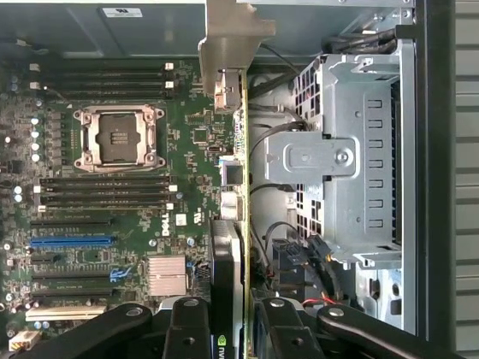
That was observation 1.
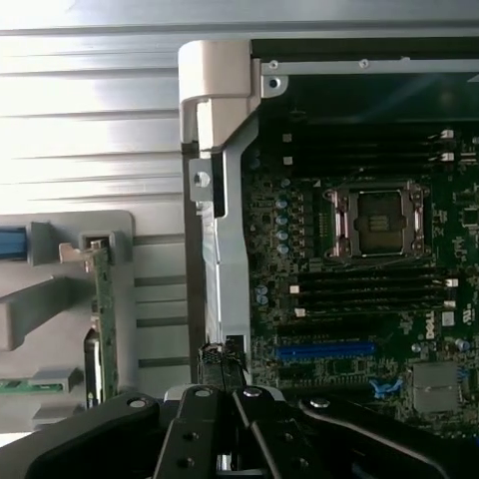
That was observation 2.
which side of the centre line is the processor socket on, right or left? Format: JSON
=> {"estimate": "right"}
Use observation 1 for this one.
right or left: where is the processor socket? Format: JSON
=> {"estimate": "left"}
